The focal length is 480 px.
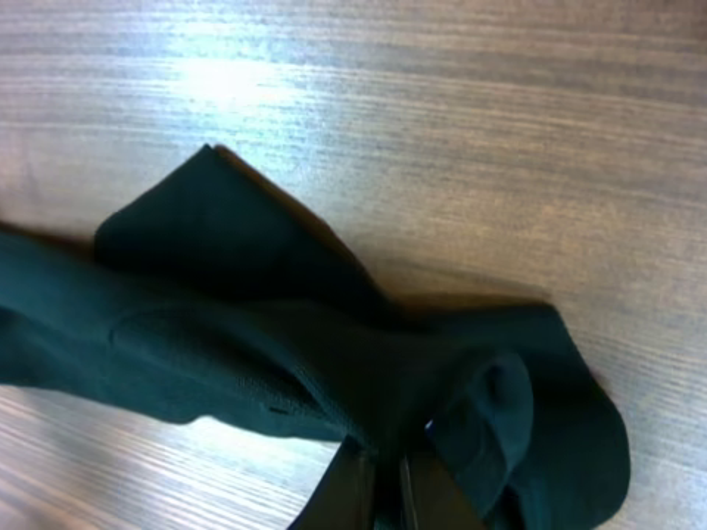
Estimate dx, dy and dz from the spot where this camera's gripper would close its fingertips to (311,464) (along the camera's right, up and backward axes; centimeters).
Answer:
(-3.6, -9.9, -22.9)

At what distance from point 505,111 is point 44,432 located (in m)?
0.452

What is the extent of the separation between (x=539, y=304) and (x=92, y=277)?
11.40 inches

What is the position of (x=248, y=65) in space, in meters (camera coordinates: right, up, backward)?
(-0.058, 0.111, -0.272)

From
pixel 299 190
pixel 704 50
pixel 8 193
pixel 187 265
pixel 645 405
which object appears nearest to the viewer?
pixel 704 50

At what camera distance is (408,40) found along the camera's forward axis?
0.233m

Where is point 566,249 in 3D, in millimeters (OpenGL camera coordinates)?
(105, 8, -227)

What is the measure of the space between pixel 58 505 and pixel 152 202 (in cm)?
32.0

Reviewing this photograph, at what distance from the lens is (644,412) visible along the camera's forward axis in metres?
0.229

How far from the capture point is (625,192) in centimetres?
21.0

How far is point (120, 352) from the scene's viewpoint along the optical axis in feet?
1.110

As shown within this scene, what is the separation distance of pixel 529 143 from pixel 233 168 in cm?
17.0

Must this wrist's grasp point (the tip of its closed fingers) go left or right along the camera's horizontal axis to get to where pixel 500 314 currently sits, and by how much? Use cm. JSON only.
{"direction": "right", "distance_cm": 6.8}

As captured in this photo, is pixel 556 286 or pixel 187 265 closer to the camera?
pixel 556 286

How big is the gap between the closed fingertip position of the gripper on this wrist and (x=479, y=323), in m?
0.163

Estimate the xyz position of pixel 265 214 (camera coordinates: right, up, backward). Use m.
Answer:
(-0.051, 0.030, -0.287)

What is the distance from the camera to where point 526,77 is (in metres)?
0.216

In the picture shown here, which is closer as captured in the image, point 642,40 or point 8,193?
point 642,40

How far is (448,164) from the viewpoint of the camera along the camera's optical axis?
240 mm

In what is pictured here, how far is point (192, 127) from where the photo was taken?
0.972ft

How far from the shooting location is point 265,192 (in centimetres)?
28.7

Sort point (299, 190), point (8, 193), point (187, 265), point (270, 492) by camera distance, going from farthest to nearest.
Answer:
1. point (8, 193)
2. point (270, 492)
3. point (187, 265)
4. point (299, 190)

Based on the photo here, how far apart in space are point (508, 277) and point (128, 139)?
0.252 m

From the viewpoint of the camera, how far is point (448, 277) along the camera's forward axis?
255 millimetres

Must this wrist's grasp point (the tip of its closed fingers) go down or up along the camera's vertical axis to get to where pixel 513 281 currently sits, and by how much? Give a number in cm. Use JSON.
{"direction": "up", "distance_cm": 2.6}

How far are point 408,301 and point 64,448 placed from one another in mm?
348

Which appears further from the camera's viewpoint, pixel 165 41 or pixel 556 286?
pixel 165 41
